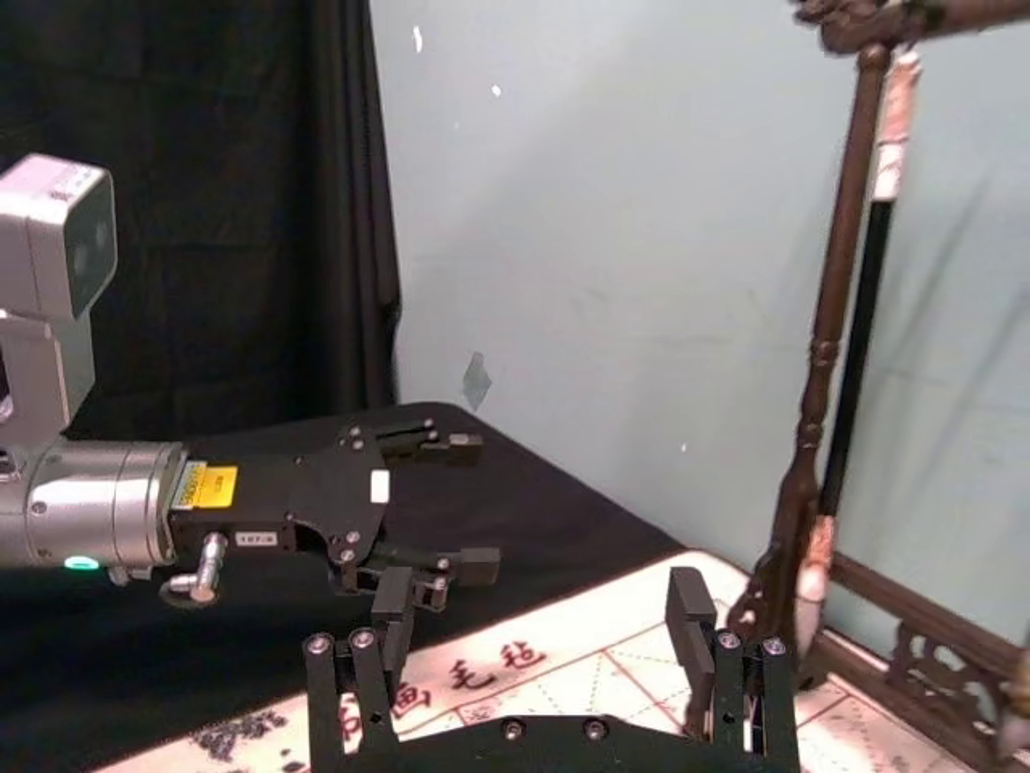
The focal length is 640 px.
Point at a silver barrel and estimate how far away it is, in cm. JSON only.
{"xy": [84, 500], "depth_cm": 27.0}
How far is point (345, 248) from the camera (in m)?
0.841
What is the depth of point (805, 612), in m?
0.298
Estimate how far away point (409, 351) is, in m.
0.928
